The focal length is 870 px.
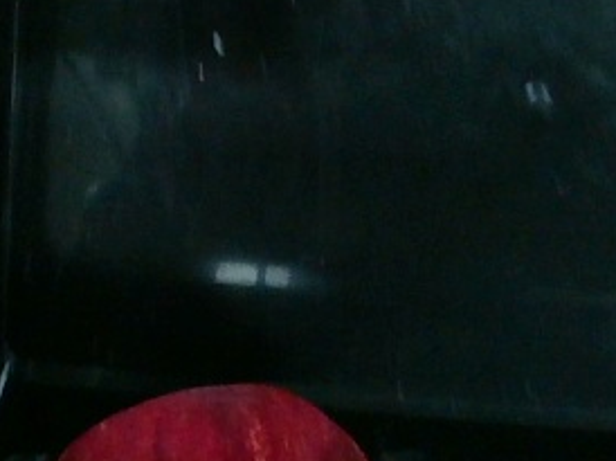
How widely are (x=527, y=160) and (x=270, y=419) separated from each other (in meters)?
0.15

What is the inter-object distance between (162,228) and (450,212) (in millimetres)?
89

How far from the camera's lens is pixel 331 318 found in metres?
0.28

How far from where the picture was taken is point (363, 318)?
0.937ft

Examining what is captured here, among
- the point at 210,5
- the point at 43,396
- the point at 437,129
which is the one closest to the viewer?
the point at 210,5

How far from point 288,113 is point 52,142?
0.07 metres

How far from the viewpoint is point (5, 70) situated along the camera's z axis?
0.761 ft

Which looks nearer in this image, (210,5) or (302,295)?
(210,5)

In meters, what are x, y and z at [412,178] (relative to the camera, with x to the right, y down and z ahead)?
(0.031, -0.016, 0.266)

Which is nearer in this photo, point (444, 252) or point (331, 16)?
point (331, 16)

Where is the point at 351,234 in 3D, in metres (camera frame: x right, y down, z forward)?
(0.013, 0.001, 0.272)

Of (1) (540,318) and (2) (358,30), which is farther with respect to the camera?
(1) (540,318)

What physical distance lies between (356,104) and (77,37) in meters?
0.08

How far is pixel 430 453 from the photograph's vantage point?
291mm

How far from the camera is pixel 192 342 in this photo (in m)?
0.28

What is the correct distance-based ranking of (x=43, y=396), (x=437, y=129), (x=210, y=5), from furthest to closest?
(x=43, y=396) → (x=437, y=129) → (x=210, y=5)

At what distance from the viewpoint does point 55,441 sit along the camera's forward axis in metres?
0.27

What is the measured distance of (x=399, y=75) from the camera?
25.0cm

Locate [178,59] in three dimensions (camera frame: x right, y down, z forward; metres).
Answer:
(-0.036, -0.048, 0.242)

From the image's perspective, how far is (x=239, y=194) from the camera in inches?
10.32

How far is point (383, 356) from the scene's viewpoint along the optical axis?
0.29 metres

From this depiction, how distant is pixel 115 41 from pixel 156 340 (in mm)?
98

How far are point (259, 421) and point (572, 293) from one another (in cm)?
17.3
